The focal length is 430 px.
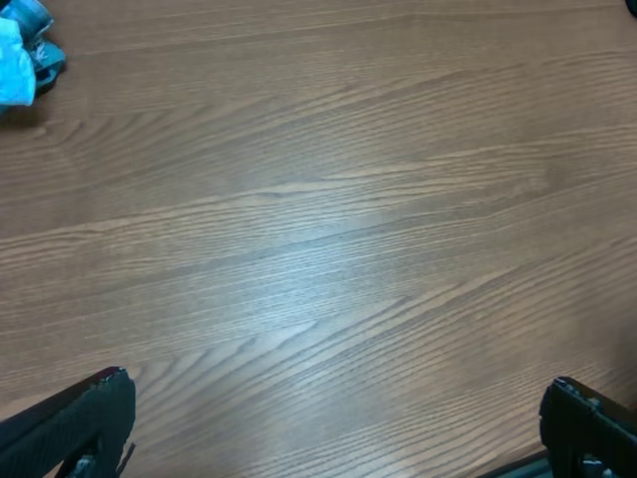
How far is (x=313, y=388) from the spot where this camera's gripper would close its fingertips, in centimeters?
38.2

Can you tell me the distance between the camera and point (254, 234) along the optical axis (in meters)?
0.49

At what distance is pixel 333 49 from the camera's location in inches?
22.65

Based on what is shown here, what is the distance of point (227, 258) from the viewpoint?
0.48 meters

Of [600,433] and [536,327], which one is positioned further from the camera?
[536,327]

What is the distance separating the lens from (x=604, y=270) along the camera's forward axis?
54.1cm

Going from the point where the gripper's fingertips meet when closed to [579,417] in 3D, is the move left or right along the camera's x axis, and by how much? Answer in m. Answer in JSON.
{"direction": "right", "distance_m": 0.046}

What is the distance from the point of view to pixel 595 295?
52.9cm

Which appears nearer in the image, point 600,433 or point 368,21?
point 600,433

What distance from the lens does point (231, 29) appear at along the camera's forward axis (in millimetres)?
562

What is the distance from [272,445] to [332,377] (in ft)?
0.29

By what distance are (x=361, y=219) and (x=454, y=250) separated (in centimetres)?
12.1

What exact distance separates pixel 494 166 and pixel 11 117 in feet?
1.90

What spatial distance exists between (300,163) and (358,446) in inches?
12.74

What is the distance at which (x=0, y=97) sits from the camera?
0.43m

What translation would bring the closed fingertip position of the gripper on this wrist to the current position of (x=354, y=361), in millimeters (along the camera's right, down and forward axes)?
(37, 100, 374)

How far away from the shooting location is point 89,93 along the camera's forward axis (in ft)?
1.68

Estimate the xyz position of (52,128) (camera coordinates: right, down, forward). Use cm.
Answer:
(-29.7, -12.4, 49.5)

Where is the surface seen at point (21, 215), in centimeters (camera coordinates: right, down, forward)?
(-31.0, -2.4, 46.5)

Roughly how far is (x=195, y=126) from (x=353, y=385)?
0.35 metres

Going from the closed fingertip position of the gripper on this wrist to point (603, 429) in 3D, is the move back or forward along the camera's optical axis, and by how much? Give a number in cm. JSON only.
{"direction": "back", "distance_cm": 2.3}

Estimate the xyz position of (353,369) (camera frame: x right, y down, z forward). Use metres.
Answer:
(0.039, 0.142, 0.467)

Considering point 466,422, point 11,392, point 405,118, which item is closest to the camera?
point 11,392

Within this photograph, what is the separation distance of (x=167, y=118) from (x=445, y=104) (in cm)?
35.7

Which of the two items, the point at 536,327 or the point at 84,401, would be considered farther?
the point at 536,327

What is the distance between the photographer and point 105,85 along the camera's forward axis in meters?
0.52

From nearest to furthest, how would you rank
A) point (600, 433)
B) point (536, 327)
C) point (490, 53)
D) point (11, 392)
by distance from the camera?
point (600, 433), point (11, 392), point (536, 327), point (490, 53)
